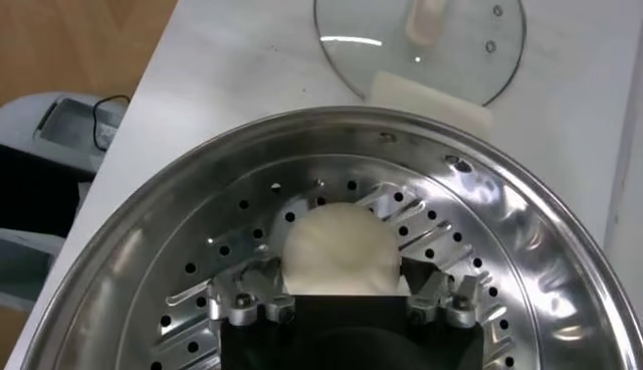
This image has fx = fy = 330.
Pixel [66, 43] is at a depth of 114 cm.
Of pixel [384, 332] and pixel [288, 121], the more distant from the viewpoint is pixel [288, 121].
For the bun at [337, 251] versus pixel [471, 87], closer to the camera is the bun at [337, 251].
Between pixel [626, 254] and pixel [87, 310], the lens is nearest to pixel [87, 310].
